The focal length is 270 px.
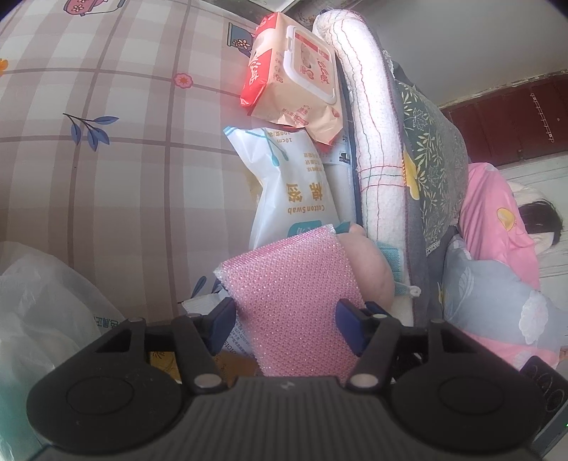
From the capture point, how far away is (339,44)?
0.30m

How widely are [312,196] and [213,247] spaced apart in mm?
96

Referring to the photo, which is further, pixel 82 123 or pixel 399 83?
pixel 399 83

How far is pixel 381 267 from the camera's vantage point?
0.699 ft

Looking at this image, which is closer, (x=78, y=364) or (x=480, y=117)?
(x=78, y=364)

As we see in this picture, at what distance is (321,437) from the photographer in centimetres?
4.2

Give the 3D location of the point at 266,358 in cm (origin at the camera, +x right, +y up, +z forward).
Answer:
(-1.2, -6.7, 14.3)

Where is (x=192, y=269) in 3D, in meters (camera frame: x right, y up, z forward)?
(-0.076, -0.021, 0.202)

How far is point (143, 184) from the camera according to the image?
182 millimetres

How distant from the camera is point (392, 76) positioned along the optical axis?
293mm

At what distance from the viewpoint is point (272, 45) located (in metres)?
0.22

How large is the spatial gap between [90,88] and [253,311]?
22.6 centimetres

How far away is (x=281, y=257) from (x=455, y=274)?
1.542 feet

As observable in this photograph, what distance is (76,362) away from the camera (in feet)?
0.18

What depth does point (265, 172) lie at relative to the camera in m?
0.21

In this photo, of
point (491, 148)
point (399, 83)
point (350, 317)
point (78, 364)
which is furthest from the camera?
point (491, 148)

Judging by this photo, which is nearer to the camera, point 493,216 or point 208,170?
point 208,170

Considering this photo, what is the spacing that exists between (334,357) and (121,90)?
268 mm

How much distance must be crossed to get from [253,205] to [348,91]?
208 mm

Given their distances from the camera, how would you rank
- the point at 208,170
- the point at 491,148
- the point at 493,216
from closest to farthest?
the point at 208,170 < the point at 493,216 < the point at 491,148

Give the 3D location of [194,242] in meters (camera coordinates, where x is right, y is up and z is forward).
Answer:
(-0.076, 0.001, 0.206)

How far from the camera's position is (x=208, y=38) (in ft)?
0.76

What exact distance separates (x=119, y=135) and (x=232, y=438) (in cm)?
21.8
